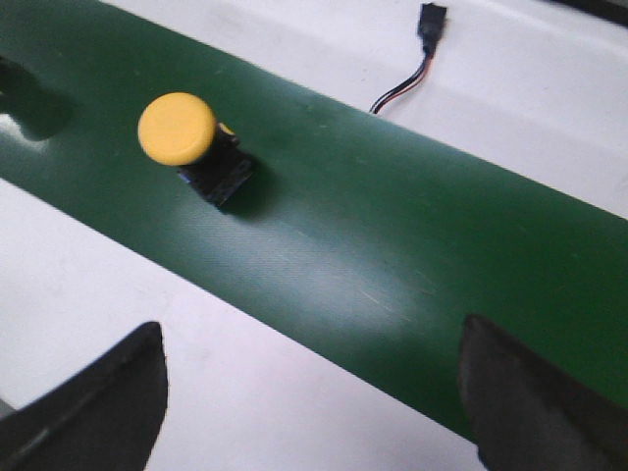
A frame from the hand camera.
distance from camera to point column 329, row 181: 11.6 inches.
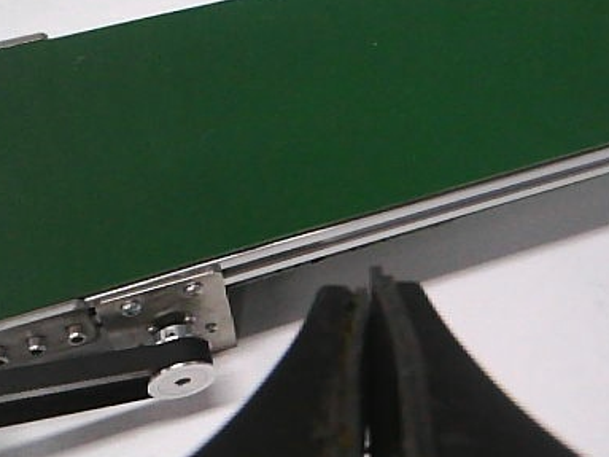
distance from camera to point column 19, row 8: 19.9 inches.
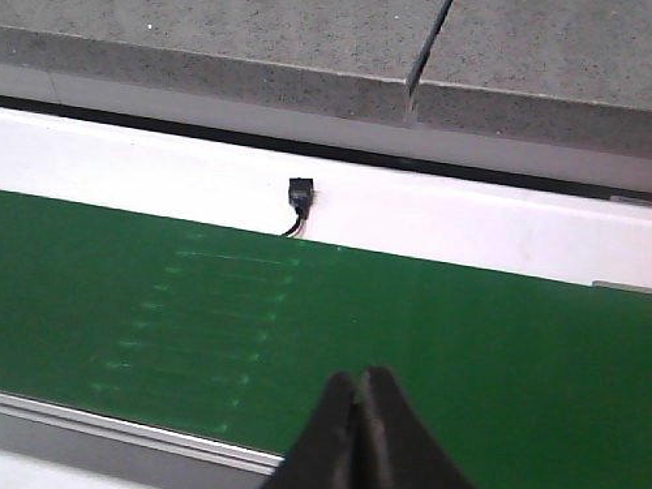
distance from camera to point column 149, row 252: 16.5 inches.
